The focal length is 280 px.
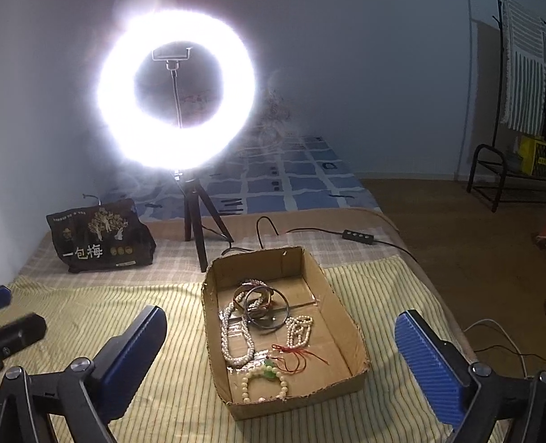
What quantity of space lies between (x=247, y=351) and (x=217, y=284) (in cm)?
14.7

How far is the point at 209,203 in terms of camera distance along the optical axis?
0.56 m

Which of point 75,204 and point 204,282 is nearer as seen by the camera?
point 204,282

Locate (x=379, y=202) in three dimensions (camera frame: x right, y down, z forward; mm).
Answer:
(620, -110, 1520)

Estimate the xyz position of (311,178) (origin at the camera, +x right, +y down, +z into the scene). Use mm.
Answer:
(140, -156, 991)

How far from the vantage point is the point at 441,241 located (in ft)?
3.73

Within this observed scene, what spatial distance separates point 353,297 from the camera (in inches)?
17.04

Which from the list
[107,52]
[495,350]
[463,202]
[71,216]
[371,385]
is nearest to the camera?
[371,385]

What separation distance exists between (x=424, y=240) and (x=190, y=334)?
1151 millimetres

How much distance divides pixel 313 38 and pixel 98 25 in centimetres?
118.9

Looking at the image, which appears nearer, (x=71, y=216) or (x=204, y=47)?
(x=204, y=47)

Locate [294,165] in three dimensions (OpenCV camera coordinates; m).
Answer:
(0.091, -0.233, 1.137)

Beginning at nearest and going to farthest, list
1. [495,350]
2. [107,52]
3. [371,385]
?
[371,385], [495,350], [107,52]

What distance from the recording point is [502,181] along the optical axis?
1249mm

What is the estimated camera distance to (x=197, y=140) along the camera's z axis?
0.46 metres

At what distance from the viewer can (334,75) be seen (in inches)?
59.22

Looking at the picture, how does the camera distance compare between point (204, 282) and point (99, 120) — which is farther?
point (99, 120)

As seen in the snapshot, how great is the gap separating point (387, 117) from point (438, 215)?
2.401ft

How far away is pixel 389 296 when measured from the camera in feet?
1.38

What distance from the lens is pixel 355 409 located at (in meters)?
0.26

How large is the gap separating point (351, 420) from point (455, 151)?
212.9cm

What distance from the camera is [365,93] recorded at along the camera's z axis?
155.9cm

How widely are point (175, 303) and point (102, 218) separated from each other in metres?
0.24
